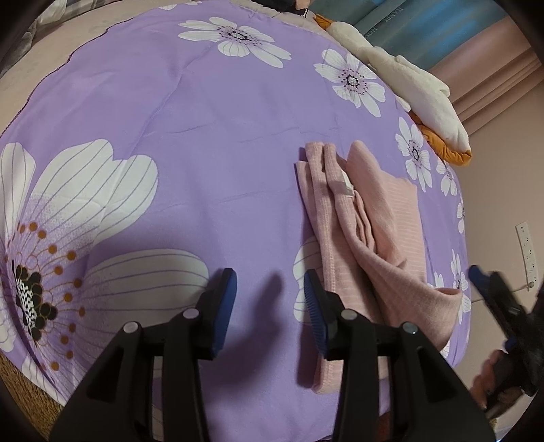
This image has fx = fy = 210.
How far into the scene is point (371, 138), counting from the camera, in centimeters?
Close to 37.7 centimeters.

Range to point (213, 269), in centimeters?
About 12.4 centimeters.

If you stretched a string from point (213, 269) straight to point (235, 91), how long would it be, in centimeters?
About 20.1 centimeters apart.

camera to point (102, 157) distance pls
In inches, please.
It's 4.2 inches away.

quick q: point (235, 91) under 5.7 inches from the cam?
no

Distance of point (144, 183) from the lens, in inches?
It's about 4.7 inches away.

